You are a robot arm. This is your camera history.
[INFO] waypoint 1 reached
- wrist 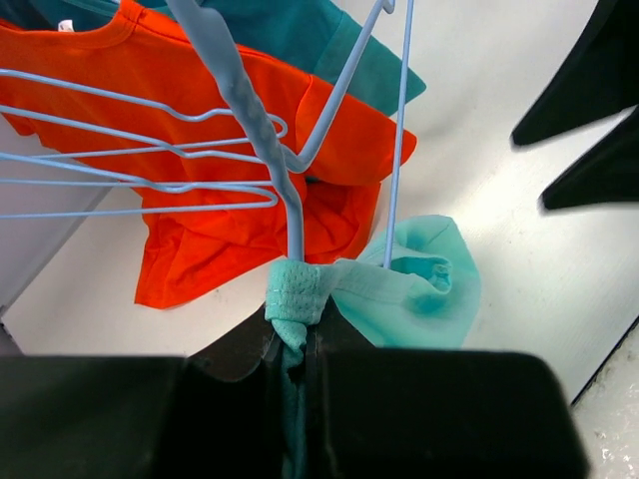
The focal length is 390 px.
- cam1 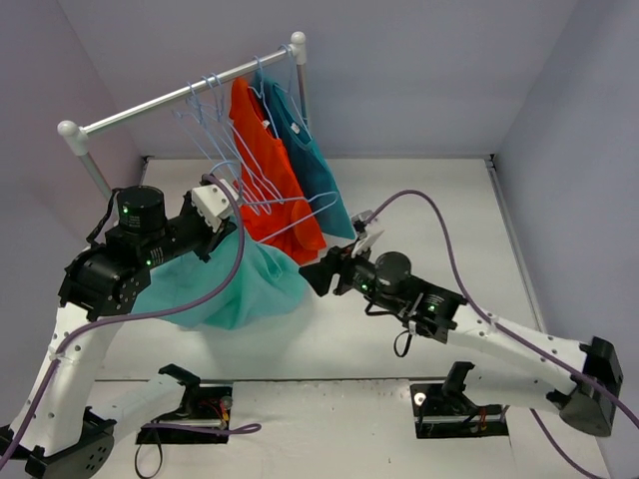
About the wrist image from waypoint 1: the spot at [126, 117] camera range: 416mm.
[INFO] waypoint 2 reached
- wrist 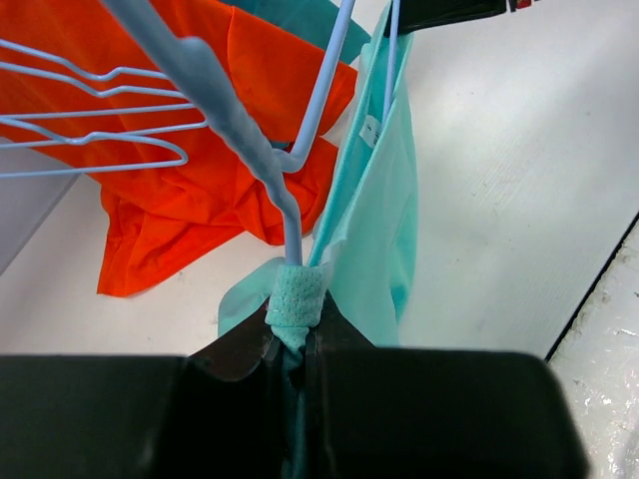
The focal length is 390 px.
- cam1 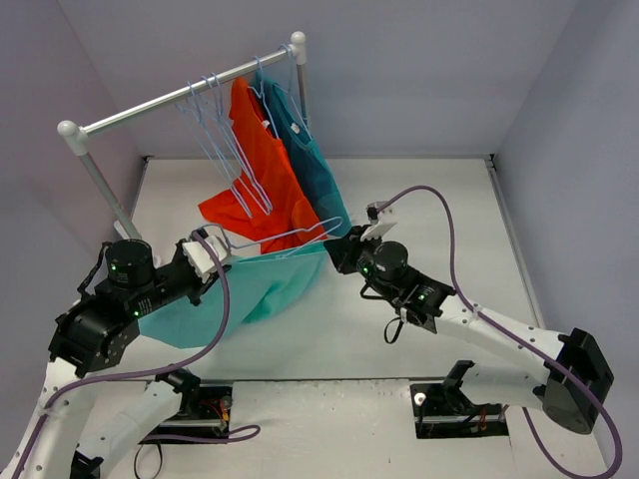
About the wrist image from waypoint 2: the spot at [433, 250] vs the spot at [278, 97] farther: The spot at [433, 250].
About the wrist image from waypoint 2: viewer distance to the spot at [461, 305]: 426mm.
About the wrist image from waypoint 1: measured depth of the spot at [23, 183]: 578mm.
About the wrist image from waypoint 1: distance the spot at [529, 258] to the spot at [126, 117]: 484mm.
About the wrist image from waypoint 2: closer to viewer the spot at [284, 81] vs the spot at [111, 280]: The spot at [284, 81].
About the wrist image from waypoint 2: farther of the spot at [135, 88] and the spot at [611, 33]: The spot at [611, 33].
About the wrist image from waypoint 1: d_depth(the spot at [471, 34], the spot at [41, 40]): 238mm.
